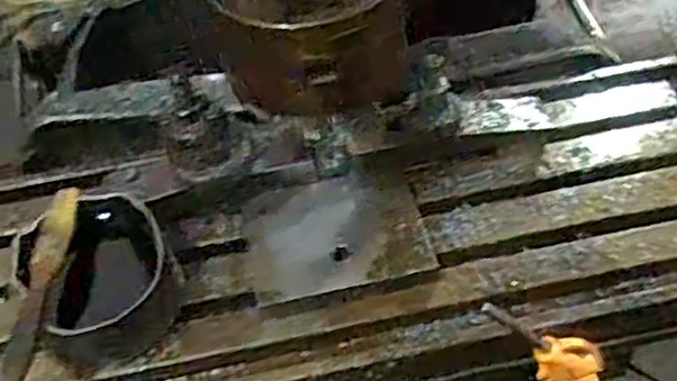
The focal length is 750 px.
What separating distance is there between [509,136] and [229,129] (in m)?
0.219

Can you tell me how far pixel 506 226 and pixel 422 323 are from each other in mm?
101

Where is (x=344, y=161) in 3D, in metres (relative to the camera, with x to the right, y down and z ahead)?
(0.005, -0.023, 0.577)

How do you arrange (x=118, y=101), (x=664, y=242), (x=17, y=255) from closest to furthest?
(x=17, y=255)
(x=664, y=242)
(x=118, y=101)

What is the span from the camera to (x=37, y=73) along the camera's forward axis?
0.786m

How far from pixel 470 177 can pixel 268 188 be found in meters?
0.159

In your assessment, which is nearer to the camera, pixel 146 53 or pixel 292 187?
pixel 292 187

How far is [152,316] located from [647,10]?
183.2 centimetres

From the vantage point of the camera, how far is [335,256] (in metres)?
0.538

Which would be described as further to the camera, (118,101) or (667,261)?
(118,101)

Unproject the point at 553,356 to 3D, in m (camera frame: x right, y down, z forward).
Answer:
(0.145, 0.111, 0.504)

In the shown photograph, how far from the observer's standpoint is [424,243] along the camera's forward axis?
1.771 feet

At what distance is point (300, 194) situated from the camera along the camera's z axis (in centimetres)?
56.9

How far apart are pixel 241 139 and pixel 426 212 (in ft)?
0.501

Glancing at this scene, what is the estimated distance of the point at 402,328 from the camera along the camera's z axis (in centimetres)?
53.2

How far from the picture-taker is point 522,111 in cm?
58.5

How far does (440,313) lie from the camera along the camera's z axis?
0.536m

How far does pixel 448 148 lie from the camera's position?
58.2 cm

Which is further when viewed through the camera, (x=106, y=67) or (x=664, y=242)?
(x=106, y=67)

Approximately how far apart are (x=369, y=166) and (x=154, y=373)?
0.217m

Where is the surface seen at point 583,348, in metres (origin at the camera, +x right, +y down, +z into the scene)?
(0.166, 0.107, 0.509)

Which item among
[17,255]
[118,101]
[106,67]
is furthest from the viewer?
[106,67]

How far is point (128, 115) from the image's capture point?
663 millimetres
